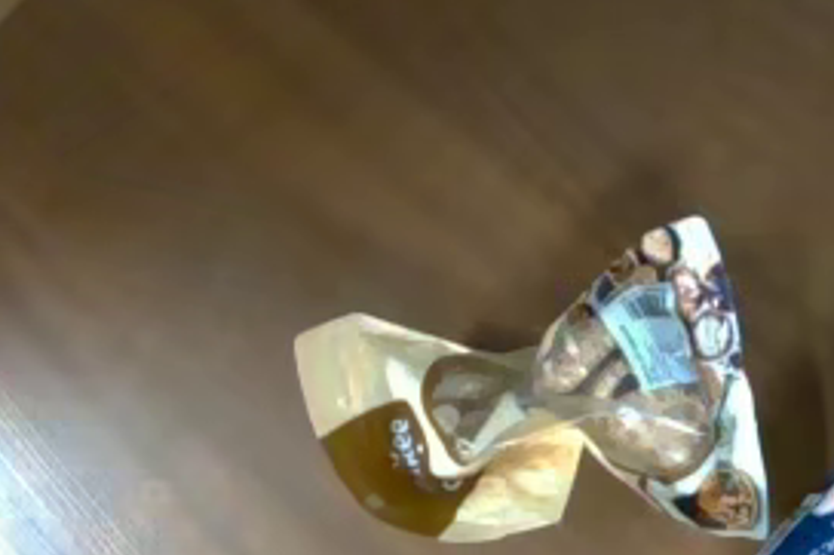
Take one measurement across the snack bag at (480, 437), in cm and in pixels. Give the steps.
Actual size ≈ 18.1 cm
Endpoints: (339, 473), (744, 372)
Apparent size = √((744 − 339)² + (473 − 372)²) = 417 px
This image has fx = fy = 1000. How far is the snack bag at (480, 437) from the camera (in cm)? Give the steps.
Depth = focal length × actual size / apparent size = 1000 × 18.1 / 417 = 43.4 cm
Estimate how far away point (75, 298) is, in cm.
52.7
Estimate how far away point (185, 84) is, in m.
0.545
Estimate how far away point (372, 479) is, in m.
0.430
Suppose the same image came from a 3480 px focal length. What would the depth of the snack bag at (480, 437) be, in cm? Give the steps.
Depth = focal length × actual size / apparent size = 3480 × 18.1 / 417 = 151.1 cm
